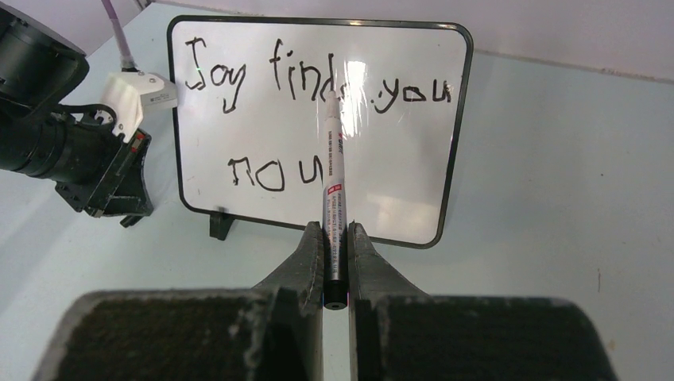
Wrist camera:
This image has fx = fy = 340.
Q1. When you look at this picture and think about how far things are from the camera, which would you say is nearer, the spot at <301, 51> or the spot at <459, 242>?
A1. The spot at <301, 51>.

Q2. The spot at <282, 136>: how much farther than the spot at <449, 302>? In cm, please.
A2. 31.5 centimetres.

Q3. Tell me if the spot at <83, 180> is beyond 14 centimetres from the camera. Reply YES or NO.
A3. YES.

Q4. Does the camera see the spot at <40, 274> from a shorter distance than the spot at <114, 182>? Reply YES or NO.
A4. NO.

